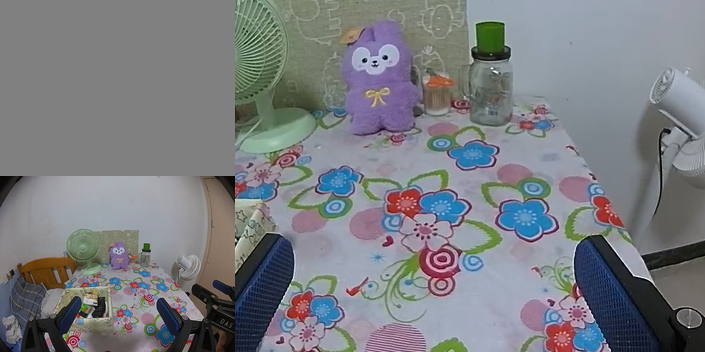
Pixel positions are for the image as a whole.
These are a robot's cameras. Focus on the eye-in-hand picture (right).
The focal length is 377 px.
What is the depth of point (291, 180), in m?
0.58
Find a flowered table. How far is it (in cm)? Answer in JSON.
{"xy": [436, 267], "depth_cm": 40.5}
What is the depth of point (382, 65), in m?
0.69
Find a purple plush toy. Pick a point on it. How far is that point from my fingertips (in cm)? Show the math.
Where the fingertips would meet: at (436, 238), depth ≈ 12.9 cm
Purple plush toy: at (377, 78), depth ≈ 68.2 cm
Ahead = object depth - fingertip depth = 68.2 - 12.9 = 55.3 cm
Right of the fingertips ≈ -10.4 cm
Down from the fingertips ≈ -14.1 cm
Straight-line distance = sqrt(ahead^2 + right^2 + down^2) = sqrt(55.3^2 + (-10.4)^2 + (-14.1)^2) = 58.0 cm
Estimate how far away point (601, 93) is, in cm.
82.6
